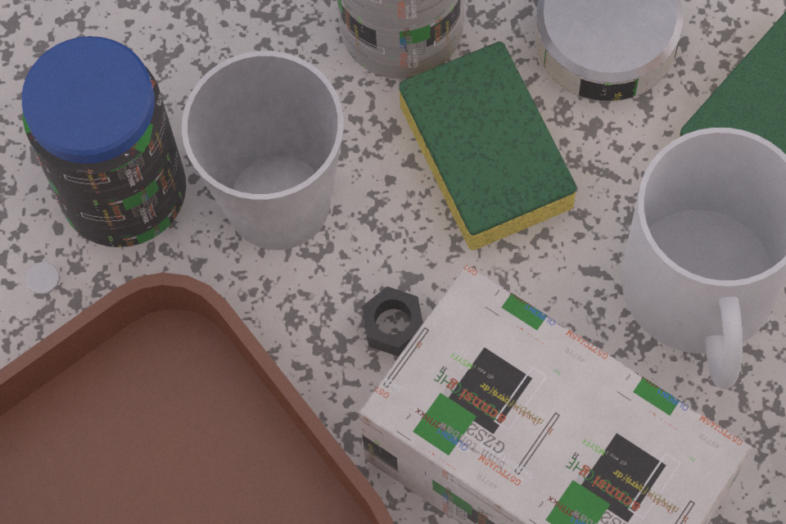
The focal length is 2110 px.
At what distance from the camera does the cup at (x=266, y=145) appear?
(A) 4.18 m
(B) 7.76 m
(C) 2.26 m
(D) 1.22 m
D

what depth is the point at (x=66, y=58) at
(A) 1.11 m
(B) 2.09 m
A

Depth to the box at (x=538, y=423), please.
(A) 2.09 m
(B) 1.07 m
B

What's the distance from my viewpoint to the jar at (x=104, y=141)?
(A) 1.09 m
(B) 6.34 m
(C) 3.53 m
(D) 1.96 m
A

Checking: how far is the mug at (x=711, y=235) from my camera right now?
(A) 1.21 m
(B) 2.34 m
A

